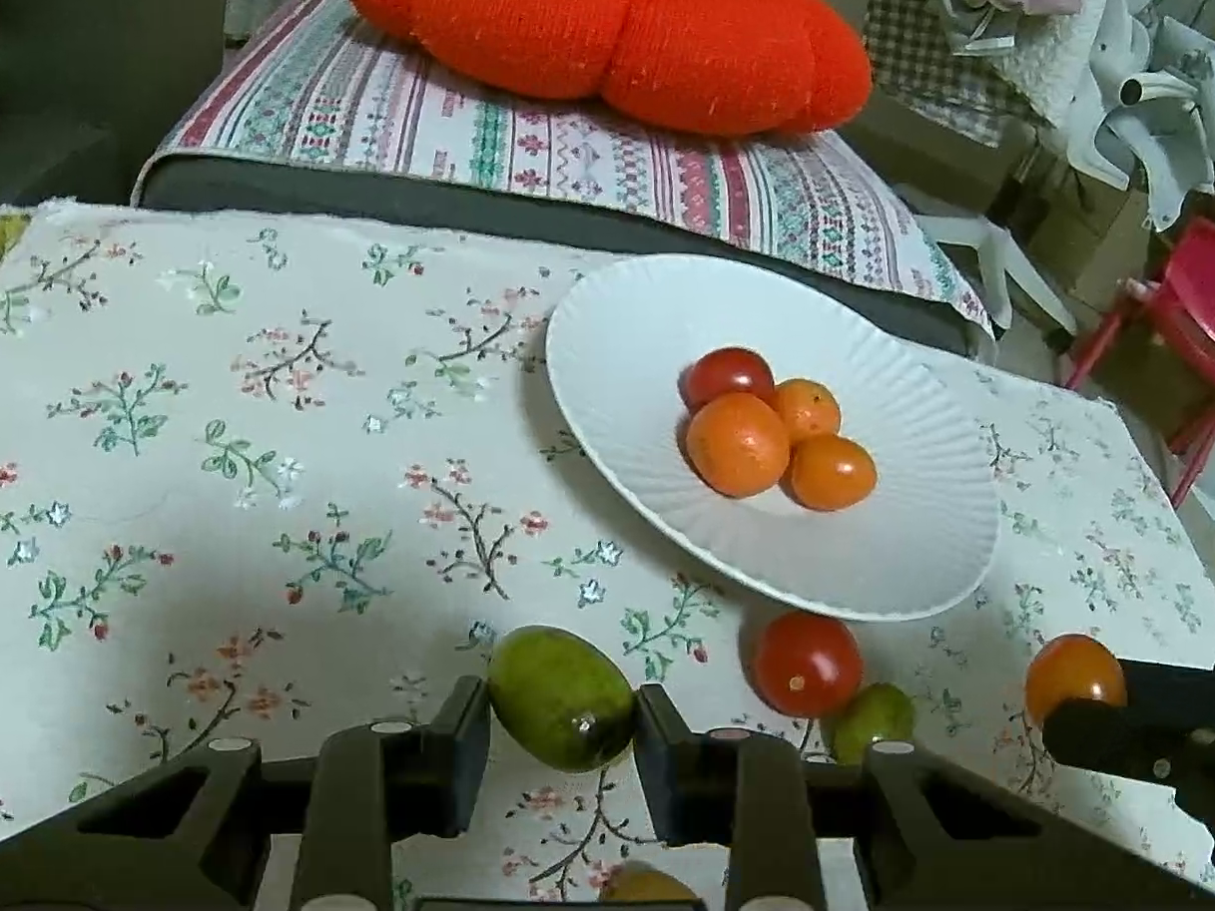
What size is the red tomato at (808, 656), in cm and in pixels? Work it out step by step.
True span ≈ 3.6 cm
Endpoints: (796, 718), (817, 615)
Span in the image = √((817 - 796)² + (718 - 615)²) = 105 px
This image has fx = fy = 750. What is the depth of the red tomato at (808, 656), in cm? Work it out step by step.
Distance from the camera = focal length × true span / span in the image = 750 × 3.6 / 105 = 25.7 cm
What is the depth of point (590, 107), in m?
0.410
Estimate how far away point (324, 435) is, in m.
0.274
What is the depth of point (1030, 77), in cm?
80.2
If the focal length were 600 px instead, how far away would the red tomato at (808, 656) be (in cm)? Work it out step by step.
Distance from the camera = focal length × true span / span in the image = 600 × 3.6 / 105 = 20.6 cm
